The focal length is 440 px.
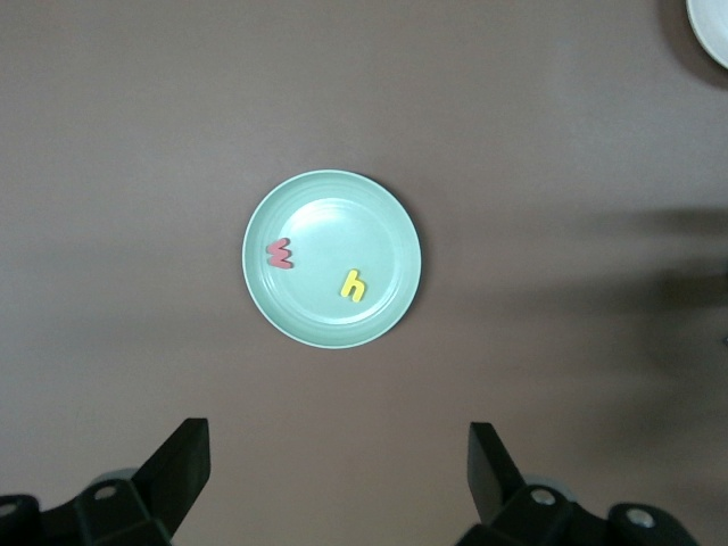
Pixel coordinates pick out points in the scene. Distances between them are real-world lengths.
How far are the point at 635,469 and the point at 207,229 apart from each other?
588 mm

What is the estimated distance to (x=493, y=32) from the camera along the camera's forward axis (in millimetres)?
451

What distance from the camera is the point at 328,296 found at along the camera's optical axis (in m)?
0.515

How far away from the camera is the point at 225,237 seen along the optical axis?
20.52 inches

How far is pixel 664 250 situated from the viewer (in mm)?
475

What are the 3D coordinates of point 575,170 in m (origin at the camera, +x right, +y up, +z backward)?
(0.221, 0.115, -0.468)

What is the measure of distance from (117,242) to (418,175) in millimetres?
371

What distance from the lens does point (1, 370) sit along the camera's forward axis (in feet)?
1.927

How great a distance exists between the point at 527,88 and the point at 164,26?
40.0cm

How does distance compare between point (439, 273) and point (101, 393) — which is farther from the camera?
point (101, 393)

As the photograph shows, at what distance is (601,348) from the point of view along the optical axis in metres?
0.503

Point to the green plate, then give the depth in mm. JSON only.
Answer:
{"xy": [387, 217], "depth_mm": 487}

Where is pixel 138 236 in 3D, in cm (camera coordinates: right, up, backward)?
(-27.8, 5.1, -53.2)

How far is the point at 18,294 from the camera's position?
1.848 ft

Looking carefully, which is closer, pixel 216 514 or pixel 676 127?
pixel 676 127

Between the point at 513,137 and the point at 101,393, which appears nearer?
the point at 513,137

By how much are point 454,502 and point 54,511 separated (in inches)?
21.16

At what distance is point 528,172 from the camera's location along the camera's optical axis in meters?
0.473
